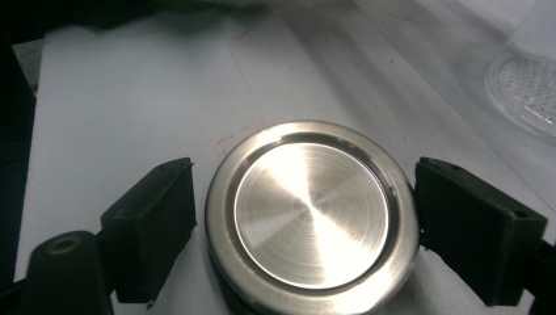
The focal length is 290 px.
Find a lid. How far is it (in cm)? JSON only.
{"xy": [311, 223], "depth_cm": 8.3}
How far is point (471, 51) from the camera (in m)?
0.168
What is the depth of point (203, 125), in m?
0.139
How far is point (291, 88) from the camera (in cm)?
15.2
